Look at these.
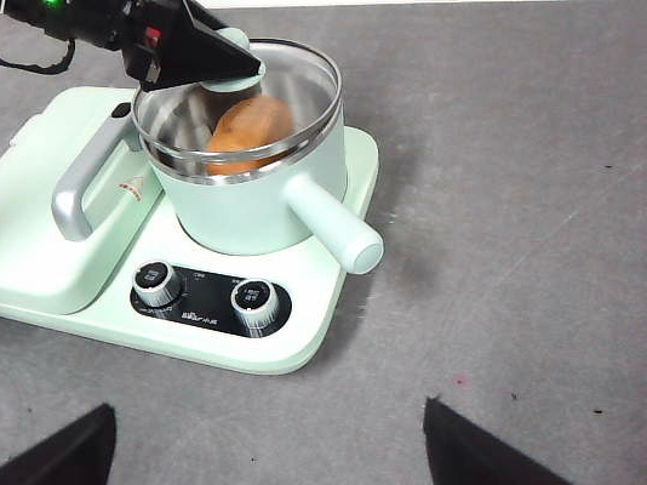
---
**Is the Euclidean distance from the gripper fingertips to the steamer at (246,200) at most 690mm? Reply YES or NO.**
YES

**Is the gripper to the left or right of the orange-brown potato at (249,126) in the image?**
right

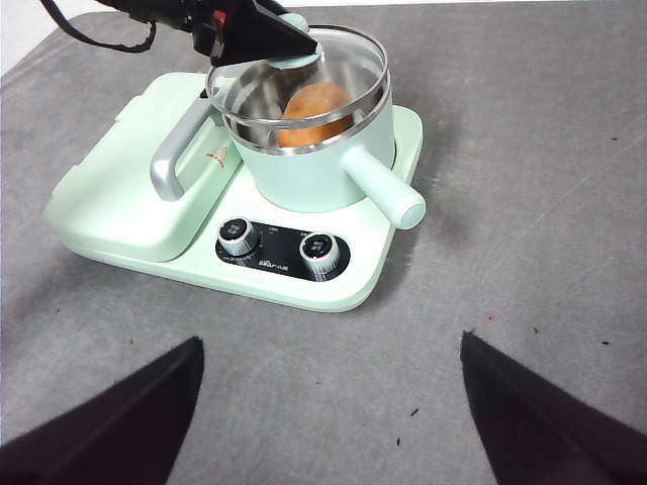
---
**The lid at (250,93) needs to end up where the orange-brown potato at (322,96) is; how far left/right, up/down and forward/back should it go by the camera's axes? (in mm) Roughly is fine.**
right 66mm, down 5mm, back 9mm

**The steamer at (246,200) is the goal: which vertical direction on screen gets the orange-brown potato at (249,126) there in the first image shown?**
down

